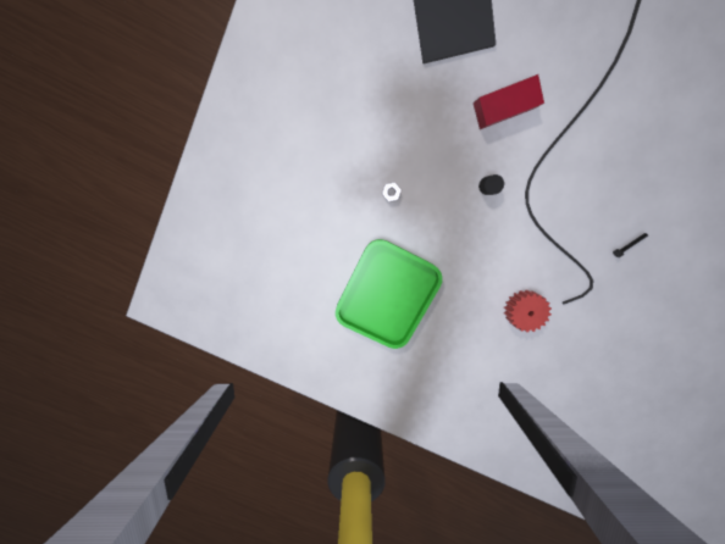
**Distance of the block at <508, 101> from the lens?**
The depth is 348 millimetres.

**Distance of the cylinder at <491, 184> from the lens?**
The depth is 369 millimetres.

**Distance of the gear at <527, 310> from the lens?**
The depth is 404 millimetres.

